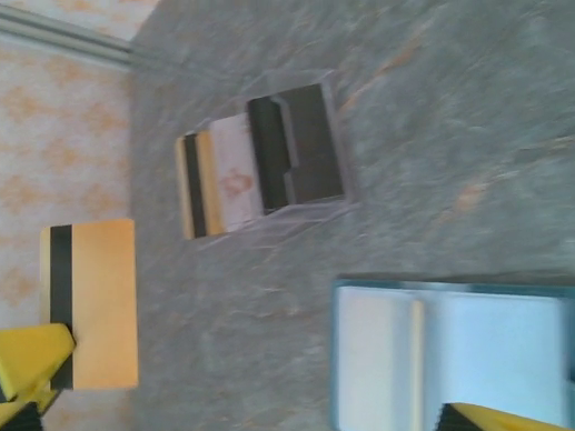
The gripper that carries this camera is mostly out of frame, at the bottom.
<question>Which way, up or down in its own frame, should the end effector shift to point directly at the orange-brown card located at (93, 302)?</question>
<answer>Move the gripper down.</answer>
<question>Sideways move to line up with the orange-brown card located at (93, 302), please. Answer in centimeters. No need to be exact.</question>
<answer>Estimate: 7 cm left.</answer>
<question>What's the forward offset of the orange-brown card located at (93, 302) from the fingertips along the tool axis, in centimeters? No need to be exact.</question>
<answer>12 cm more.</answer>
